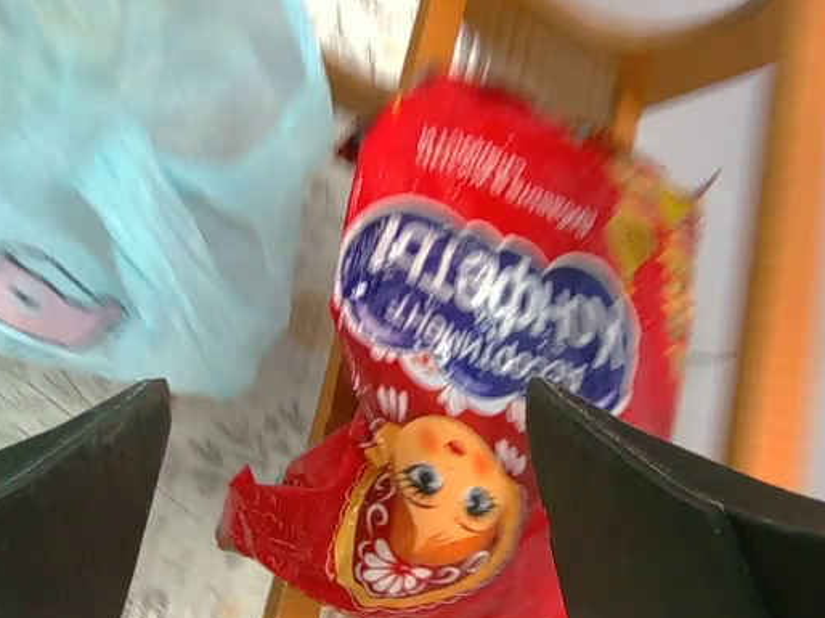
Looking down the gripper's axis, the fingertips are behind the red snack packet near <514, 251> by 7.0 centimeters.
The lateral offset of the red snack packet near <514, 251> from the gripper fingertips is 5.5 centimeters to the right.
